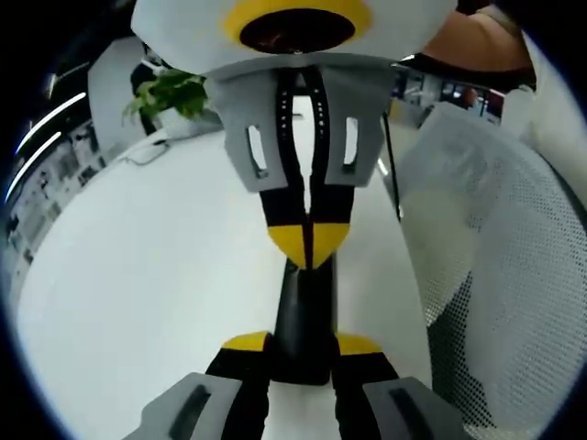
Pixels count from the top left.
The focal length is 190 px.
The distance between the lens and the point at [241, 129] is 7.4 cm.
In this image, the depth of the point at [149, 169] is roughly 36.7 cm.
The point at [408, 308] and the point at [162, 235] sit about 27.7 cm from each other.
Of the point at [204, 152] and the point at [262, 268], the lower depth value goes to the point at [262, 268].
